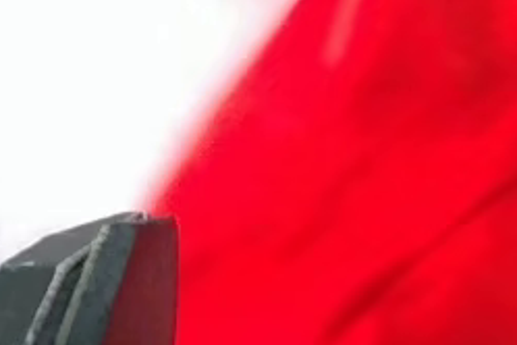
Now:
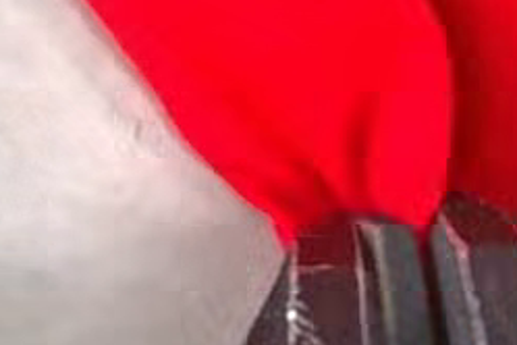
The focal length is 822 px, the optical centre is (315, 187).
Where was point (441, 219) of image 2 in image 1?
moved
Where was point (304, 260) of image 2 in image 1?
on the gripper
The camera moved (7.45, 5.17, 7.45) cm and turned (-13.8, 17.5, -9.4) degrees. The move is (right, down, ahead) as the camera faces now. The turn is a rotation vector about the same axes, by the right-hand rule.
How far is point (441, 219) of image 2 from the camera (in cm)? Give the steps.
Same point in image 1: it moved, so can't triangulate
Depth by eye ≈ 7.8 cm
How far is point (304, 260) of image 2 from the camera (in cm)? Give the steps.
Same point in image 1: it moves with the camera, so can't triangulate
Depth by eye ≈ 7.2 cm
